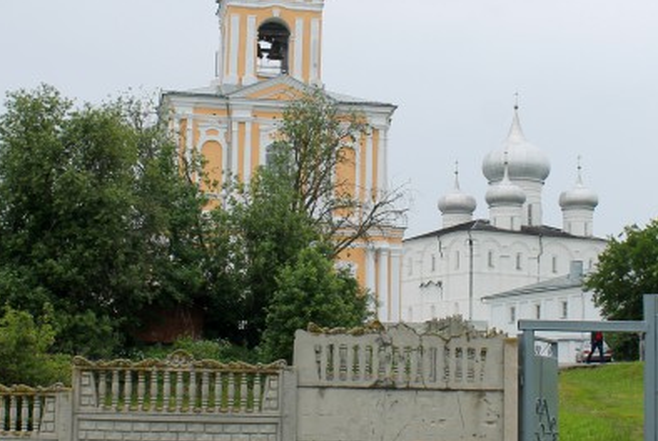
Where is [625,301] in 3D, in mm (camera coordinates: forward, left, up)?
(48944, -10124, -2763)

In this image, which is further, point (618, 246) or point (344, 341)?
point (618, 246)

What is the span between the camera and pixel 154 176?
28047 millimetres

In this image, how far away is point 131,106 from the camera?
31.1 meters

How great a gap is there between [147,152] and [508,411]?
64.7 feet

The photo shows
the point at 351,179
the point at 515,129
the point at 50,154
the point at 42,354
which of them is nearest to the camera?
the point at 42,354

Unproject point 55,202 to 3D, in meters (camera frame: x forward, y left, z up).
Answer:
(26.94, 5.13, 0.33)

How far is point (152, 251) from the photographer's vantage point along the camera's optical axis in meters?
28.0

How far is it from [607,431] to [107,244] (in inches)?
455

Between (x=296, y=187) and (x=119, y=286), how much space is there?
7560 mm

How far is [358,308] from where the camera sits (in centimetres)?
2805

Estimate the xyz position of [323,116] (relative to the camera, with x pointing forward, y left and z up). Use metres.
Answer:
(34.50, 0.14, 2.52)

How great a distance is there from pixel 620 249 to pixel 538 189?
81.0 ft

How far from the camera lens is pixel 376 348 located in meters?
10.8

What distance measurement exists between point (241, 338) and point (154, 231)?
2957mm

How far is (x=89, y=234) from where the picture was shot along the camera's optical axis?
2678 centimetres

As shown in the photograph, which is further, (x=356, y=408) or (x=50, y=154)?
(x=50, y=154)

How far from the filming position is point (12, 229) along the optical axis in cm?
2759

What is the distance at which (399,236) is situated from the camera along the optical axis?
47.6 metres

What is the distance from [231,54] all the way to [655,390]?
3897 centimetres

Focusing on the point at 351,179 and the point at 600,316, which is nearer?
the point at 351,179

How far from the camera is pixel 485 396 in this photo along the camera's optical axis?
35.1ft

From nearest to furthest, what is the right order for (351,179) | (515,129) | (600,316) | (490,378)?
(490,378) → (351,179) → (600,316) → (515,129)
